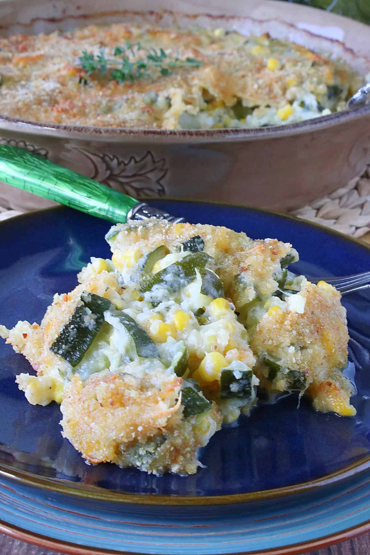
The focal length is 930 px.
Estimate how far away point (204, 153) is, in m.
0.508
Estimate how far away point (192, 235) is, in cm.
39.7
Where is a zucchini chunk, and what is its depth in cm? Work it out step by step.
Location: (178, 272)
Opposite edges: (140, 291), (211, 256)
Span in pixels = √((211 − 140)² + (291 − 256)²) = 79 px
Real span ≈ 3.2 cm
Distance from the camera = focal length × real span ÷ span in pixels = 930 × 3.2 ÷ 79 = 37.7 cm
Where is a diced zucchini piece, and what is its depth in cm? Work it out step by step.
Location: (81, 328)
Opposite edges: (63, 358), (99, 297)
Span in pixels = √((99 − 63)² + (358 − 297)²) = 71 px
Real span ≈ 2.7 cm
Distance from the camera = focal length × real span ÷ span in pixels = 930 × 2.7 ÷ 71 = 35.4 cm
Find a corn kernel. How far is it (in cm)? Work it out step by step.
Location: (210, 368)
Opposite edges: (198, 381), (222, 355)
Span in pixels = √((222 − 198)² + (381 − 355)²) = 35 px
Real span ≈ 1.3 cm
Distance from the camera = focal length × real span ÷ span in pixels = 930 × 1.3 ÷ 35 = 34.5 cm
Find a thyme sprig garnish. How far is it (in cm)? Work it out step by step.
Location: (131, 65)
Opposite edges: (80, 63), (202, 61)
Span in pixels = √((202 − 80)² + (63 − 61)²) = 122 px
Real span ≈ 8.5 cm
Distance from the camera = focal length × real span ÷ span in pixels = 930 × 8.5 ÷ 122 = 64.8 cm
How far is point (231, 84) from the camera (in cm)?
63.2
